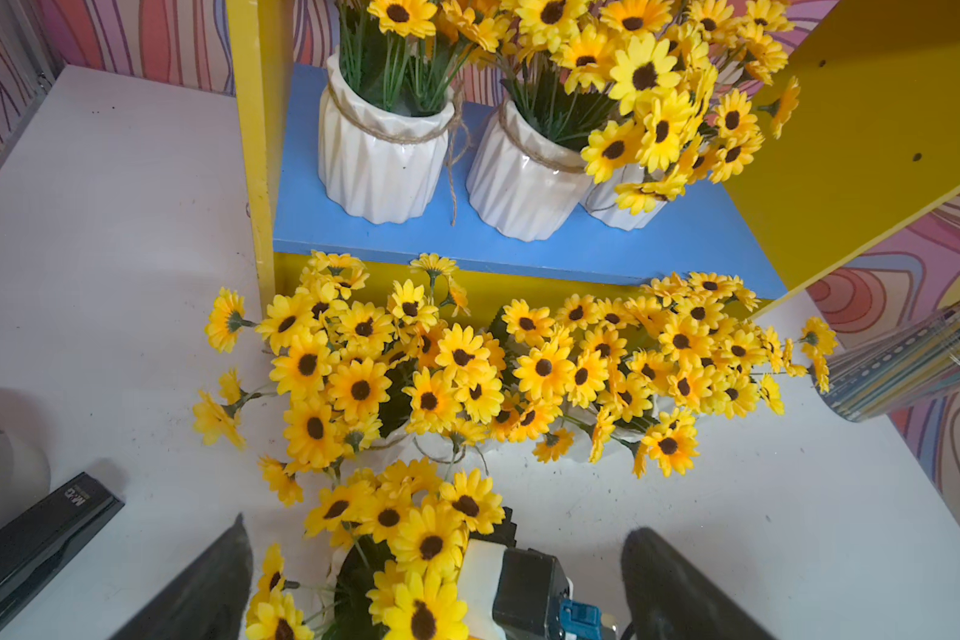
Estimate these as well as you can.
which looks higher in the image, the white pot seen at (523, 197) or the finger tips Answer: The white pot seen at (523, 197) is higher in the image.
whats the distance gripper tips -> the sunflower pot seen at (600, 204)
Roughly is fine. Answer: Roughly 13 in.
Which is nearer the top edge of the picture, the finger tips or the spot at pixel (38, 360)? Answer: The spot at pixel (38, 360) is closer to the top edge than the finger tips.
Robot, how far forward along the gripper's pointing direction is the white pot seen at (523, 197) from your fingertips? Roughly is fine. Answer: Roughly 10 in ahead of the tips.
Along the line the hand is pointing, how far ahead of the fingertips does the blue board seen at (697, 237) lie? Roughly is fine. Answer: I'd say 13 in.
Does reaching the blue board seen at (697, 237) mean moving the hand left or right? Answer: Confirmed: right.
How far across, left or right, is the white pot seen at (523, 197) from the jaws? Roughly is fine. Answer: My estimate is 3 in to the right.
